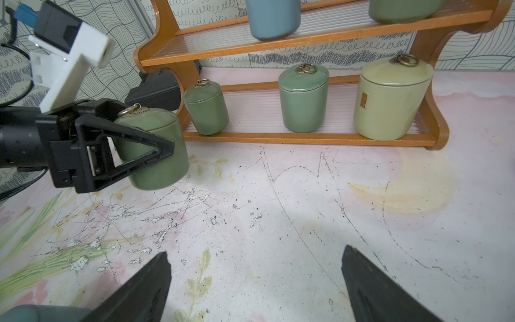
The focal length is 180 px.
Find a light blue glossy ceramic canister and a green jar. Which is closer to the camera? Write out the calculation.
Light blue glossy ceramic canister: at (274, 16), depth ~ 23.1 cm
Green jar: at (304, 79), depth ~ 27.2 cm
Comparison: 23.1 < 27.2
Answer: light blue glossy ceramic canister
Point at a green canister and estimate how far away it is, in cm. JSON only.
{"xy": [396, 79], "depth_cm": 22.3}
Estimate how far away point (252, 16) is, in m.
0.247
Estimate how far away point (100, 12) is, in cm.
55.2
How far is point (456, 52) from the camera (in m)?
0.375
